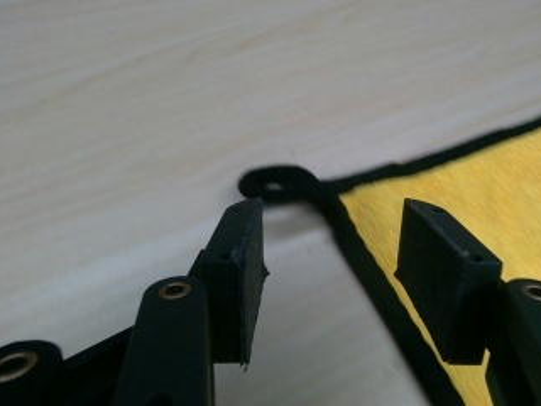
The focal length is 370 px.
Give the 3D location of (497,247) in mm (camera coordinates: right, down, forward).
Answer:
(109, 22, 167)

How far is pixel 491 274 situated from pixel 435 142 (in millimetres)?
150

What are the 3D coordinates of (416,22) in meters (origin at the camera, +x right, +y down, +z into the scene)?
(0.109, -0.135, 0.265)

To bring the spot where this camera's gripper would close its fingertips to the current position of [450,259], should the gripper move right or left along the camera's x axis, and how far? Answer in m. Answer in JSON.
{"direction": "right", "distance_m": 0.020}

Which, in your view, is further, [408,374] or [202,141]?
[202,141]

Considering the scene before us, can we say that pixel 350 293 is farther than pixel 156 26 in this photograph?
No

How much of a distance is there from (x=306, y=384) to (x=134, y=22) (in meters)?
0.24

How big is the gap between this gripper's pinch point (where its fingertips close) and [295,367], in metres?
0.06

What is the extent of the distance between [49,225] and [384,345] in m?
0.15

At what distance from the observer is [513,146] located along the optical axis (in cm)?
20.1

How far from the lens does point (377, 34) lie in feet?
0.83

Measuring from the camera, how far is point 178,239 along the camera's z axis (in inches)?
6.59

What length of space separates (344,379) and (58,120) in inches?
7.48

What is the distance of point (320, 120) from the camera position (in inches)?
8.19

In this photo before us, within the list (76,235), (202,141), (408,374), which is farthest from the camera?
(202,141)

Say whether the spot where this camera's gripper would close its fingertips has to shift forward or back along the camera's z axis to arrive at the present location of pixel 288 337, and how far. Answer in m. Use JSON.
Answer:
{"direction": "forward", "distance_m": 0.033}

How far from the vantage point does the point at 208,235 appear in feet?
0.55

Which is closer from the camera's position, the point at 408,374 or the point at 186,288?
the point at 186,288

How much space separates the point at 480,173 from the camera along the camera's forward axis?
191 mm

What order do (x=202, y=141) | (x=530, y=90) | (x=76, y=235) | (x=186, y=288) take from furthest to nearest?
(x=530, y=90) → (x=202, y=141) → (x=76, y=235) → (x=186, y=288)

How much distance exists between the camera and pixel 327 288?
15.6 cm

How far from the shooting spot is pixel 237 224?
0.09 meters

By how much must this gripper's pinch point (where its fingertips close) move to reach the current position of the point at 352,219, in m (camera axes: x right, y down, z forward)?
(0.020, 0.000, 0.060)

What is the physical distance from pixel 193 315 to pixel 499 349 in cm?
5.8

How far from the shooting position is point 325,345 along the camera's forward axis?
5.67 inches

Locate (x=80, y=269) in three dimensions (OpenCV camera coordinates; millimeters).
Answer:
(-79, 28, 160)

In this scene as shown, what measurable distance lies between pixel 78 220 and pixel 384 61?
203 mm
